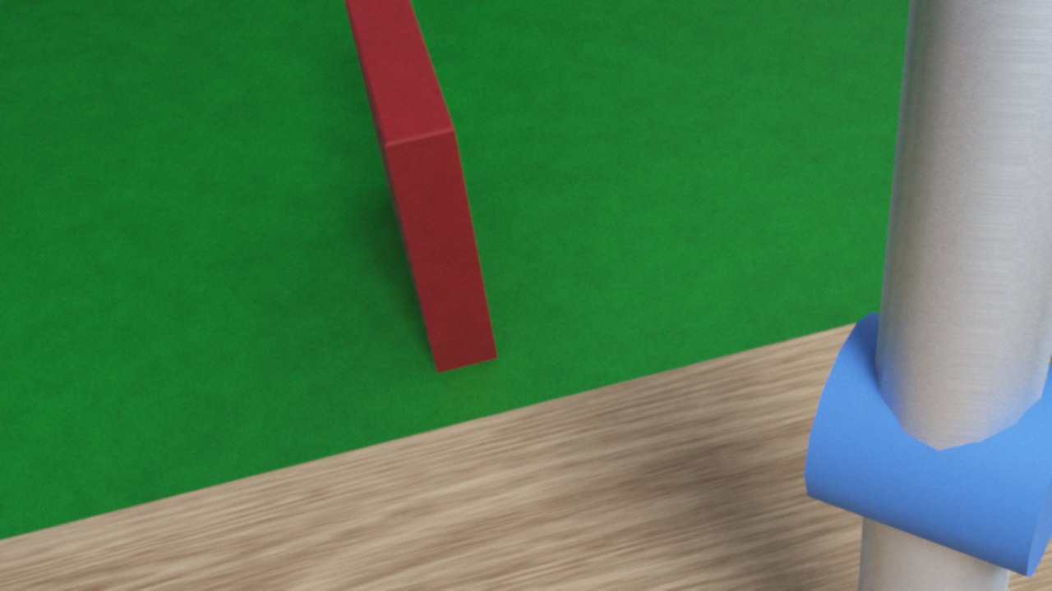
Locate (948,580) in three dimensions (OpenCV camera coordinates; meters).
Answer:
(0.126, 0.085, 0.418)

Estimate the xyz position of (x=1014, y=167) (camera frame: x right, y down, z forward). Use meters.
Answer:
(0.113, -0.029, 0.322)

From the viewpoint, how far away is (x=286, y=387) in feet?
6.715

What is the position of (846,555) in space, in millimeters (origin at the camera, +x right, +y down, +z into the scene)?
(140, 113, 609)

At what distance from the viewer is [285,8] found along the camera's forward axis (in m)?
2.868

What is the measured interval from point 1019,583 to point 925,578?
0.193 meters

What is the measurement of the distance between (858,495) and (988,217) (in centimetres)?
10.3

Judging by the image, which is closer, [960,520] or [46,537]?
[960,520]

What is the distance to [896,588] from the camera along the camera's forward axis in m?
0.432

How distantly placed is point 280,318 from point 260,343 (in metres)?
0.059

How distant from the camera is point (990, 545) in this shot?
0.384 m

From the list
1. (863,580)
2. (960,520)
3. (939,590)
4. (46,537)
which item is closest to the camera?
(960,520)

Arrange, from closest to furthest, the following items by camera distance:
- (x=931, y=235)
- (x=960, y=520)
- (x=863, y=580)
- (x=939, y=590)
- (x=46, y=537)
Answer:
(x=931, y=235)
(x=960, y=520)
(x=939, y=590)
(x=863, y=580)
(x=46, y=537)

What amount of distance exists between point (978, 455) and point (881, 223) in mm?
1835

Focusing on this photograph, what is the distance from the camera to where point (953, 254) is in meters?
0.343

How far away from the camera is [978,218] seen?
333 mm

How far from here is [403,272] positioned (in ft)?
7.236

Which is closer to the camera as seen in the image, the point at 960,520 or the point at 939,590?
the point at 960,520

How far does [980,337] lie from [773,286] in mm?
1743

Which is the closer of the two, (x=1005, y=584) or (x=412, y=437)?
(x=1005, y=584)

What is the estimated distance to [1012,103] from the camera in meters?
0.312

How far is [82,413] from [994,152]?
75.05 inches

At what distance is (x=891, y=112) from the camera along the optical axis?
236.3cm
